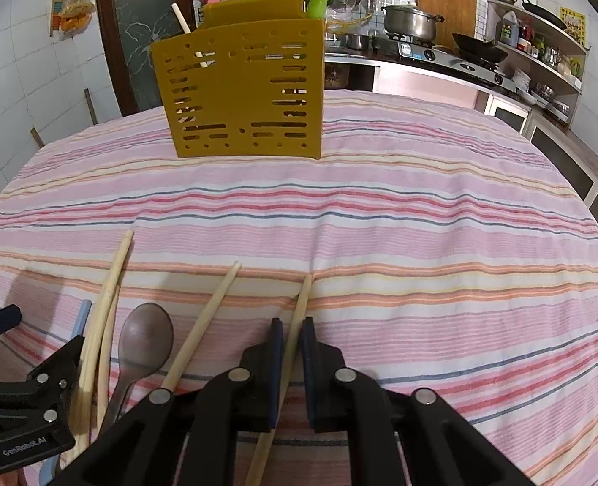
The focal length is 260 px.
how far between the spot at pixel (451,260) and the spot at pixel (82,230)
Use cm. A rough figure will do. 30cm
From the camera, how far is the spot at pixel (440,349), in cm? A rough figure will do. 11cm
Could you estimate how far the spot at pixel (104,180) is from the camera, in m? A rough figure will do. 0.22m
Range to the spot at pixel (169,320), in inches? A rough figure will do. 5in
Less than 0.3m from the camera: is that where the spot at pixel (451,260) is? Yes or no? yes
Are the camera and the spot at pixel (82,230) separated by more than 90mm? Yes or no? yes
